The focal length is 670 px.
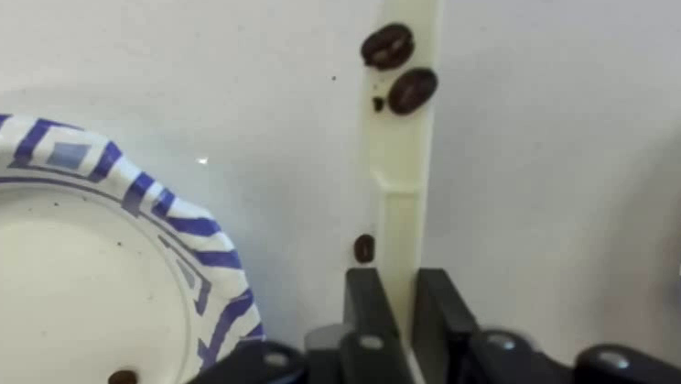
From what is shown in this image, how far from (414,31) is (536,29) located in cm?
9.5

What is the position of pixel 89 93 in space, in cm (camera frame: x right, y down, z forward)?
(-8.1, -3.1, 21.1)

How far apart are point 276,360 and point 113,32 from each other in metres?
0.136

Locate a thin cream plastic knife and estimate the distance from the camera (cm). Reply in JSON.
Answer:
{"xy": [399, 148], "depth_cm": 14.7}

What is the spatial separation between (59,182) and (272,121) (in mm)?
71

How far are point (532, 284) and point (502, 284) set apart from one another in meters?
0.011

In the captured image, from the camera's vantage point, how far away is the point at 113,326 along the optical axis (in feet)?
0.738

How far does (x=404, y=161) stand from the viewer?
0.148 meters

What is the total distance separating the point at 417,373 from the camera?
162mm

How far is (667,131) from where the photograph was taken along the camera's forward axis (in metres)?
0.235

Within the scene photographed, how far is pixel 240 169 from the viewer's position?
0.221 m

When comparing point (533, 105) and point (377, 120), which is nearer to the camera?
point (377, 120)

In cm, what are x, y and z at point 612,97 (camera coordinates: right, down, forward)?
(8.7, -3.0, 23.1)

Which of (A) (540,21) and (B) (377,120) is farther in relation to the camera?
(A) (540,21)

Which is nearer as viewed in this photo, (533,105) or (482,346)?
(482,346)

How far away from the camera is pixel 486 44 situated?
223 mm

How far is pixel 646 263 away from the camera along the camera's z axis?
24.4 cm

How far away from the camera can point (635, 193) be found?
23.8cm
